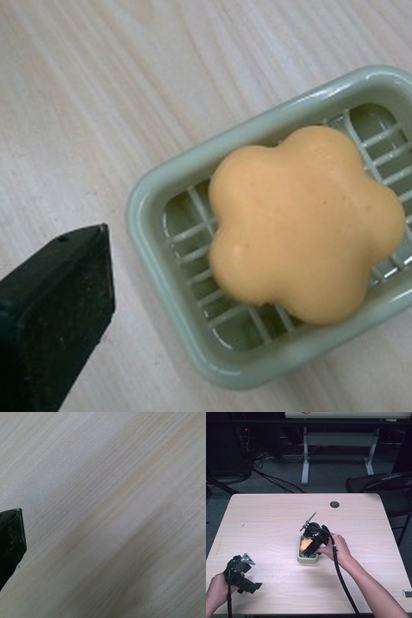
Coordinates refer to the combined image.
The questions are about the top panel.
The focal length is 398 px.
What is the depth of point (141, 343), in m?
0.166
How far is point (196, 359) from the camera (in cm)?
13.5
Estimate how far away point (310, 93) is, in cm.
15.0
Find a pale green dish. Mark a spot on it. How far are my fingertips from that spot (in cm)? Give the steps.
Where the fingertips would meet: pixel (278, 241), depth ≈ 11.2 cm
Pale green dish: pixel (163, 196), depth ≈ 14.4 cm
Ahead = object depth − fingertip depth = 14.4 − 11.2 = 3.2 cm
Right of the fingertips ≈ -3.9 cm
Down from the fingertips ≈ -1.5 cm
Straight-line distance = √(ahead² + right² + down²) = √(3.2² + (-3.9)² + (-1.5)²) = 5.3 cm
